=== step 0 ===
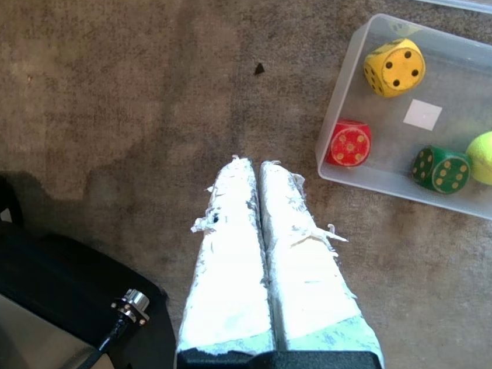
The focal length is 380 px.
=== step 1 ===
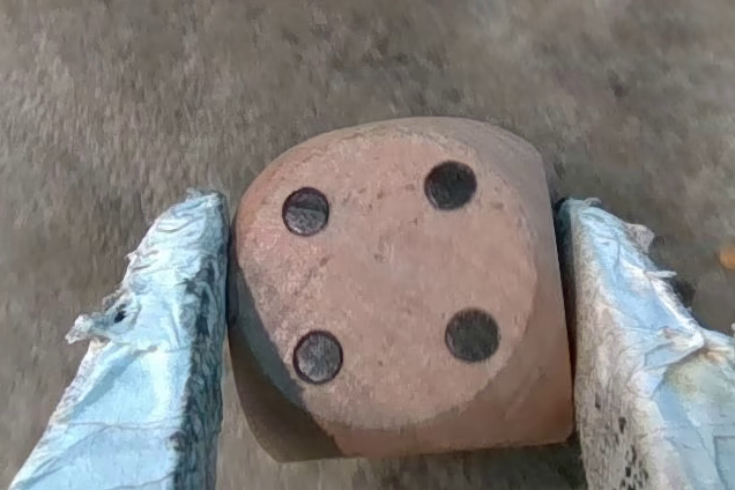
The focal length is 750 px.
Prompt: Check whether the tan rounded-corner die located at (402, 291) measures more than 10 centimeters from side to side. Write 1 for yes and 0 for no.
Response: 0

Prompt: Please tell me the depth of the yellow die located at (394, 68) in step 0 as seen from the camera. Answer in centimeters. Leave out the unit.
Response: 40.5

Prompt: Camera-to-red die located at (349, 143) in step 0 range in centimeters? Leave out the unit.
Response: 43.6

